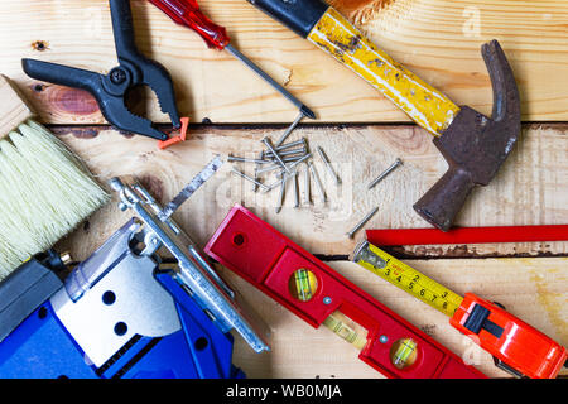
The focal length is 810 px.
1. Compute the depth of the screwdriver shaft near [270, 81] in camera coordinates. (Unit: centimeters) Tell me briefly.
Looks like 61.6 cm.
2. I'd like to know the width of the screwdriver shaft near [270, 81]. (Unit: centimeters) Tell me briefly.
Something like 0.5 cm.
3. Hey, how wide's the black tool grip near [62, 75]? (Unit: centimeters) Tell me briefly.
Roughly 1.4 cm.
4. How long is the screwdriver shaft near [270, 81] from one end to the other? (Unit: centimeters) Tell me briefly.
I'd put the screwdriver shaft near [270, 81] at 8.7 cm.
